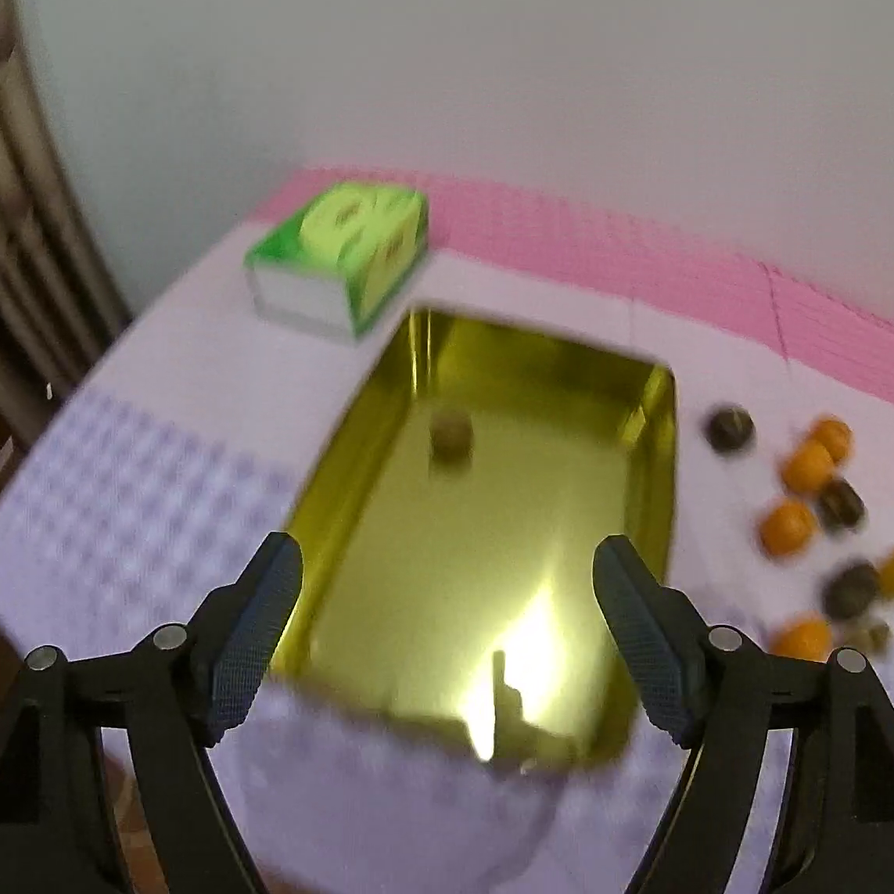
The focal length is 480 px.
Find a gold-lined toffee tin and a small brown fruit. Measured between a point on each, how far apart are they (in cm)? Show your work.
Gold-lined toffee tin: at (666, 475), depth ≈ 24.3 cm
Small brown fruit: at (450, 432), depth ≈ 28.1 cm
Offset across the image ≈ 12.0 cm
Depth offset = 28.1 - 24.3 = 3.8 cm
Total distance = √(offset across the image² + depth offset²) = √(12.0² + 3.8²) = 12.6 cm
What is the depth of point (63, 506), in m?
0.264
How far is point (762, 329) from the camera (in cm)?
36.9
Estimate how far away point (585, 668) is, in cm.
21.7
